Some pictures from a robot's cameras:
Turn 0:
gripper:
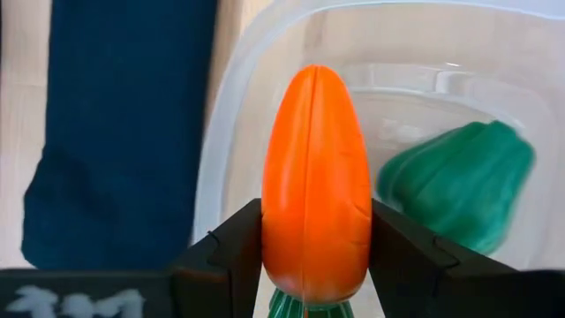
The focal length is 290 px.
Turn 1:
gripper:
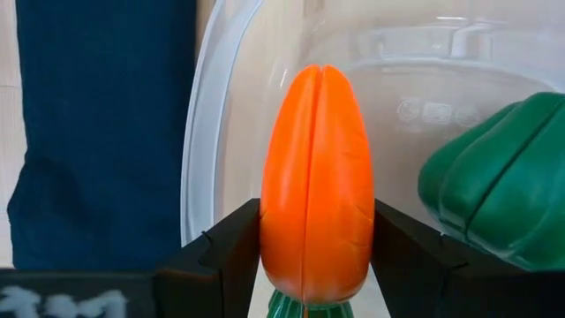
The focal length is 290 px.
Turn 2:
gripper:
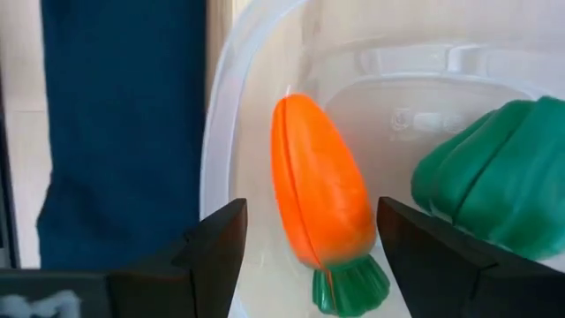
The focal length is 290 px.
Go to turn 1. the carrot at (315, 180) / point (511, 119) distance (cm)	5.9
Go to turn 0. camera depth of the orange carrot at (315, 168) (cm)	7.8
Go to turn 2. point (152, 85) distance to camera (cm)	15.3
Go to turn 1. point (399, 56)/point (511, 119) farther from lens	point (399, 56)
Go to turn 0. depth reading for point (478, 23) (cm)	13.2
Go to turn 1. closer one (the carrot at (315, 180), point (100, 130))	carrot at (315, 180)
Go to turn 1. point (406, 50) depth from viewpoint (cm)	11.7
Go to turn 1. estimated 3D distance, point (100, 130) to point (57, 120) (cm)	3.2
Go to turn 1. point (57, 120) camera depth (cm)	15.9
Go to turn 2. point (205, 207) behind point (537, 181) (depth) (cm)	7.9
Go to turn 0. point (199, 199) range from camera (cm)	16.9
